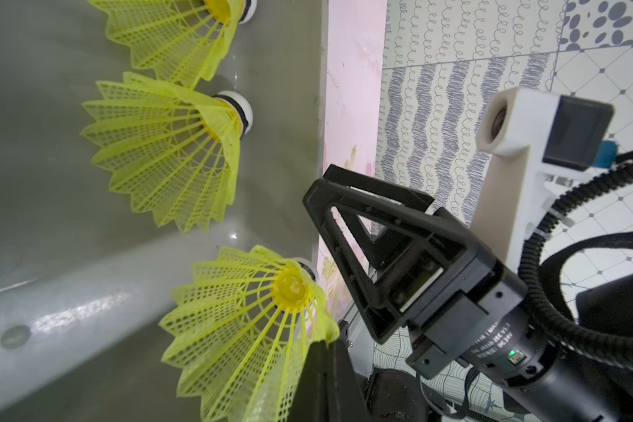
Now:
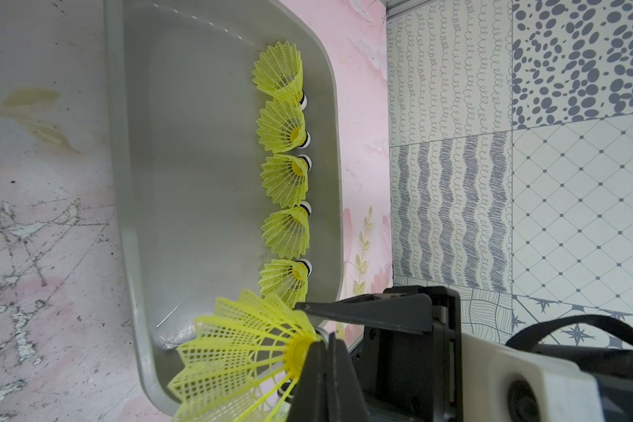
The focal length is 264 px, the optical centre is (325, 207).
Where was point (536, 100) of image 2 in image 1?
[603, 6]
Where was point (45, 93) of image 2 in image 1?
out of view
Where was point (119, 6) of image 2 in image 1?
out of view
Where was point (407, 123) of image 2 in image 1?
[407, 34]
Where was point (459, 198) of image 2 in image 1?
[466, 147]
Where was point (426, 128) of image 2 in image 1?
[434, 43]
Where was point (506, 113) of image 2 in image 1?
[555, 24]
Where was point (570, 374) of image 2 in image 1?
moved
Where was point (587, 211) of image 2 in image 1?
out of view
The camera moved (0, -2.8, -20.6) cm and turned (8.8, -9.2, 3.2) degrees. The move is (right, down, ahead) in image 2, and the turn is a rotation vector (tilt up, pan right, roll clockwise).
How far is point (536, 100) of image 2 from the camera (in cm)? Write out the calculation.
Match in image 1: (603, 6)
Lens distortion: small, but non-square pixels can throw off triangulation
Depth ≈ 55.8 cm
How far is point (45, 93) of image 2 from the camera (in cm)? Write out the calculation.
Match in image 1: out of view, so can't triangulate
Depth ≈ 18.1 cm
